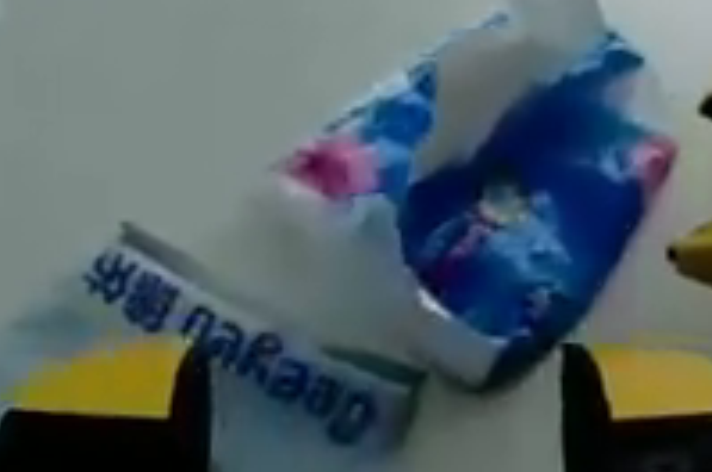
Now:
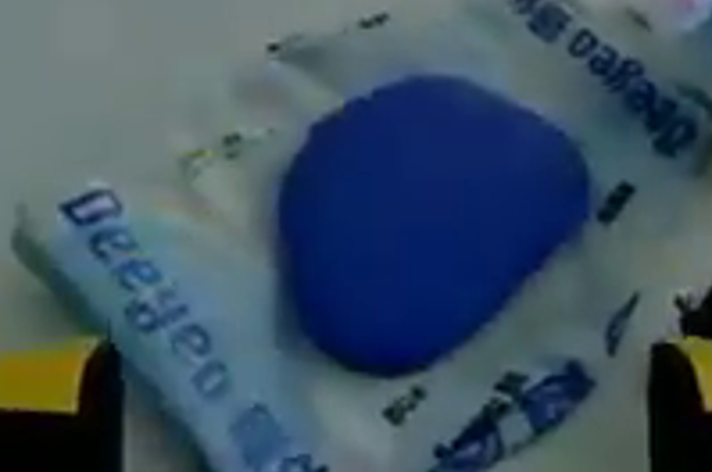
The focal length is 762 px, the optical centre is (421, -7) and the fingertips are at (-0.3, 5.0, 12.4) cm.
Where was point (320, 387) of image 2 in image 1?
out of view
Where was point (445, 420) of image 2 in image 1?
out of view
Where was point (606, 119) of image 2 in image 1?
[258, 412]
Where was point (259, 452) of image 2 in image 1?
out of view
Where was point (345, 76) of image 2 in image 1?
out of view
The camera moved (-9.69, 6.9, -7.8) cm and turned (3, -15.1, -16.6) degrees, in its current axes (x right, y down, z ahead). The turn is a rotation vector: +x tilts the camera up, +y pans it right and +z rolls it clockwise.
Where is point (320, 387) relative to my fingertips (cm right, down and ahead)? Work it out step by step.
Match in image 1: out of view, so can't triangulate
Estimated depth ≈ 16.7 cm
Right of the camera ≈ -2.5 cm
Down from the camera ≈ 9.6 cm
Offset = (right, down, depth) − fingertips = (-2.5, 9.6, 16.7) − (-0.3, 5.0, 12.4) = (-2.2, 4.6, 4.3) cm
Between the fingers? no
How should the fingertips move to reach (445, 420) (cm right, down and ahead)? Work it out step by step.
Match in image 1: out of view, so can't triangulate
Estimated depth ≈ 17.2 cm
Right of the camera ≈ 0.6 cm
Down from the camera ≈ 10.8 cm
Offset = (right, down, depth) − fingertips = (0.6, 10.8, 17.2) − (-0.3, 5.0, 12.4) = (0.9, 5.8, 4.8) cm
Between the fingers? no
